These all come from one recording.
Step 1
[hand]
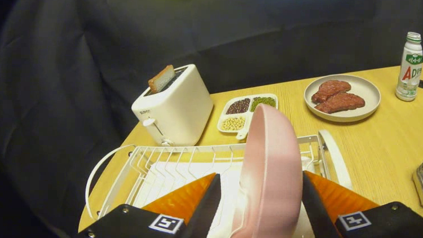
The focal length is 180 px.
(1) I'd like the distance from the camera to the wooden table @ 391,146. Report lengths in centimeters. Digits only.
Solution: 22.9
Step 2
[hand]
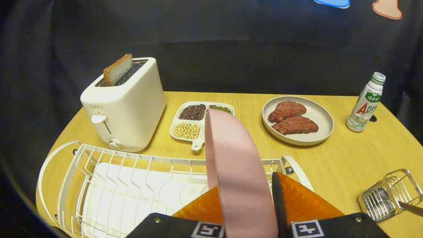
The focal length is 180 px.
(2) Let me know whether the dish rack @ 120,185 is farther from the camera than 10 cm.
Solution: Yes
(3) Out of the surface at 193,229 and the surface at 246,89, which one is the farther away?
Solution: surface at 246,89
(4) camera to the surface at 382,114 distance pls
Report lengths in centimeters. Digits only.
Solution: 48.8
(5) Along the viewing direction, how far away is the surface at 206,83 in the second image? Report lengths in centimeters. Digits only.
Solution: 68.3
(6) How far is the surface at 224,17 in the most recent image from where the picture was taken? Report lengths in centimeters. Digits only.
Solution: 51.7
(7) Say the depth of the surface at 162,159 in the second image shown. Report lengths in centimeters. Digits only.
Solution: 32.0
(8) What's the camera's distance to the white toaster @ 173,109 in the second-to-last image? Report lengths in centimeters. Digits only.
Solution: 40.9
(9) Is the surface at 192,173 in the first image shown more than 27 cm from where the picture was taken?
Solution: Yes
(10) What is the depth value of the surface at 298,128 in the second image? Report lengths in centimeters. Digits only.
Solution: 44.5
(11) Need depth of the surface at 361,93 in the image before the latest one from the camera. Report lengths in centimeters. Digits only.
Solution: 38.8
